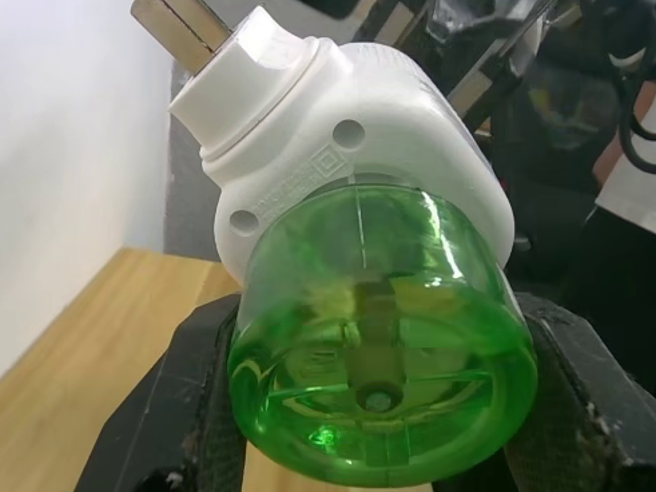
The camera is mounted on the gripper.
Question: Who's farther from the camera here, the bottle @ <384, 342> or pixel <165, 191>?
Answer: Pixel <165, 191>

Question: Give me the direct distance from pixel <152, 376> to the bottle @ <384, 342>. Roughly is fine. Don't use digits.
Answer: Thirty-one millimetres

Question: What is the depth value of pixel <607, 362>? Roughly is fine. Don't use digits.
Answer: Sixty-nine millimetres

